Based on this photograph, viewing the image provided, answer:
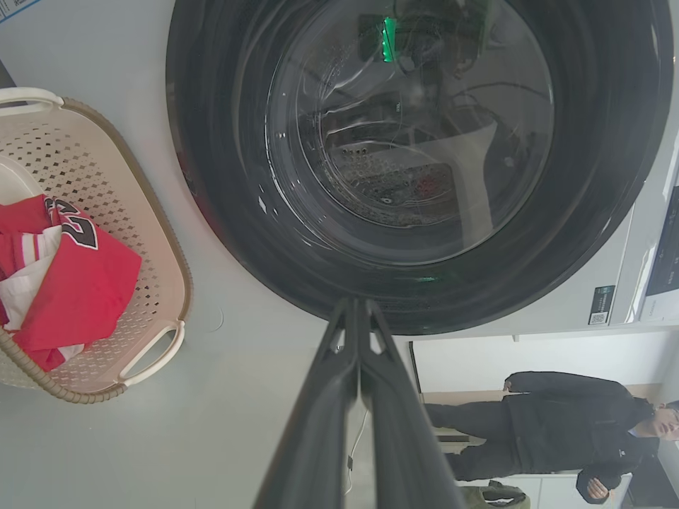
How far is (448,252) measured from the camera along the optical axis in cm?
43.4

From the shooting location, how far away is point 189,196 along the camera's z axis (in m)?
0.440

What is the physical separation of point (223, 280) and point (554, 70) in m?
0.460

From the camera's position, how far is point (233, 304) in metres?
0.521

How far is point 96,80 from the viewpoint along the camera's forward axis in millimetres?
377

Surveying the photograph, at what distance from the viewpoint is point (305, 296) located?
44.9 cm

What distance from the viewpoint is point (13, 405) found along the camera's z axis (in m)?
0.398

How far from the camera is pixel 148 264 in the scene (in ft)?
1.437

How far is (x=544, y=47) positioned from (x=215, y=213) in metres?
0.374

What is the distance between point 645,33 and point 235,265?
19.11 inches

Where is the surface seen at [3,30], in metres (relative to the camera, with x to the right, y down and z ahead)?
(-0.339, -0.227, 0.346)

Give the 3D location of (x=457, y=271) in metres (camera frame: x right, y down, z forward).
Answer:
(0.147, 0.022, 0.425)

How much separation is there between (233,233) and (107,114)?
0.622 feet

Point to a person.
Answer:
[570,424]

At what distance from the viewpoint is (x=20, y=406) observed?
0.405 metres
